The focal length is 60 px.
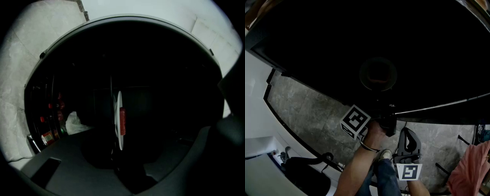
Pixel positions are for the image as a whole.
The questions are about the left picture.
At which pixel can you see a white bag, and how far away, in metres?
(74,123), 0.241 metres

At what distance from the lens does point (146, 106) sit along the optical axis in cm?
29.7

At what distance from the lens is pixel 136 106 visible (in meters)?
0.301

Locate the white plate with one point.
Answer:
[117, 118]
